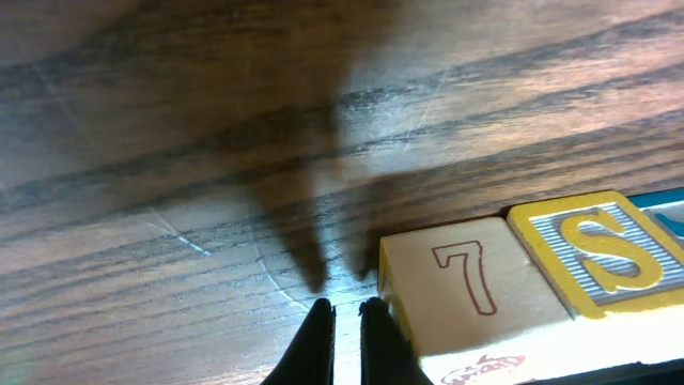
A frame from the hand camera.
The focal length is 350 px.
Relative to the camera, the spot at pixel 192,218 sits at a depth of 0.070 m.
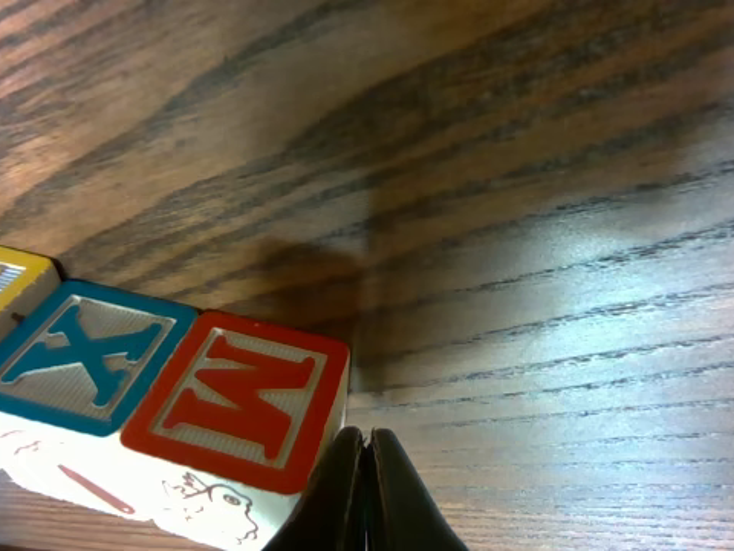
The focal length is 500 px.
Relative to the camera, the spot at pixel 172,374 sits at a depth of 0.085 m.
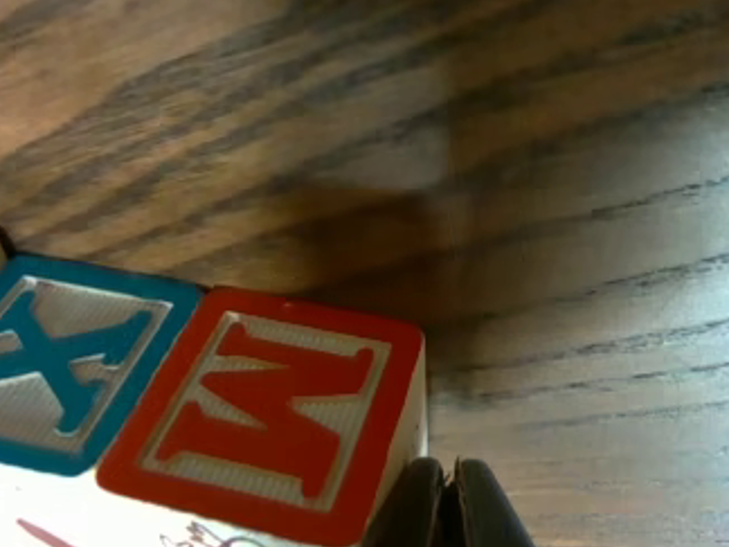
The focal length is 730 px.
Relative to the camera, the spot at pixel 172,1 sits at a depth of 0.070 m.
